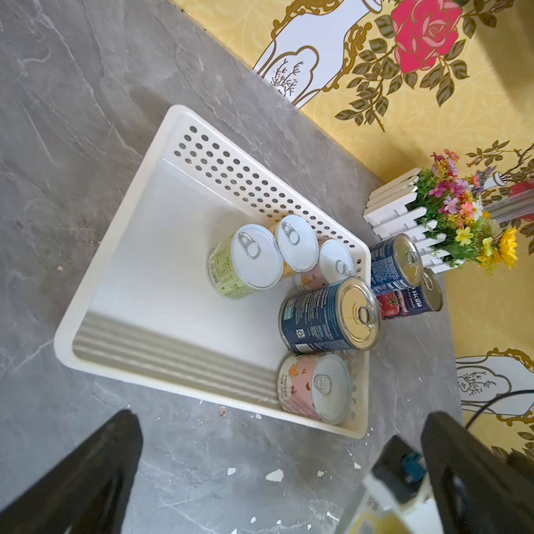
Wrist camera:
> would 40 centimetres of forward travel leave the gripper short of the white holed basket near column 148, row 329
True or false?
false
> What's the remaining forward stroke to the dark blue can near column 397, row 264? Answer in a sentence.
Measured along the approach axis, the fingertips are short of the dark blue can near column 397, row 264 by 35.2 centimetres.
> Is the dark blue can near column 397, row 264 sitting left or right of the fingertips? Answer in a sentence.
With the gripper as reference, the dark blue can near column 397, row 264 sits to the right.
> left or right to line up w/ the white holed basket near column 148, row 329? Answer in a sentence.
Horizontally, the white holed basket near column 148, row 329 is offset from the gripper to the left.
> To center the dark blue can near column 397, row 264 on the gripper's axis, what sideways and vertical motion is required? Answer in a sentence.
To line the gripper up with the dark blue can near column 397, row 264 in its own frame, it should move 19.0 centimetres to the right and 13.0 centimetres down.
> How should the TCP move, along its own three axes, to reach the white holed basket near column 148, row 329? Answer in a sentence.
Using the gripper's own axes, the move from the fingertips to the white holed basket near column 148, row 329 is 13.5 centimetres to the left, 11.6 centimetres down and 18.8 centimetres forward.
